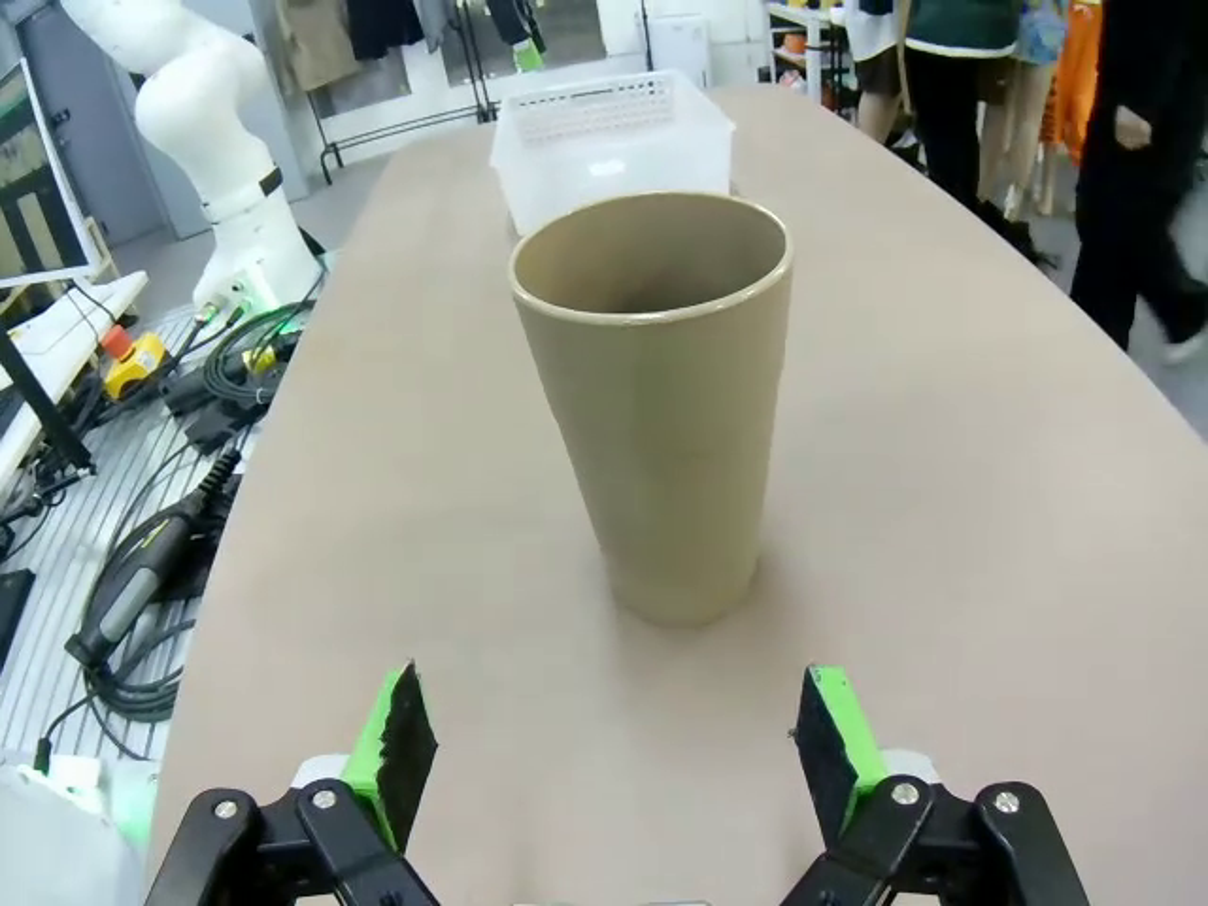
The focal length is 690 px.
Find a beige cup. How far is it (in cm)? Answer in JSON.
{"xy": [655, 372], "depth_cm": 18.6}
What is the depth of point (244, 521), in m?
0.372
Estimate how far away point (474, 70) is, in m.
3.356
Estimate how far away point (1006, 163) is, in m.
1.851
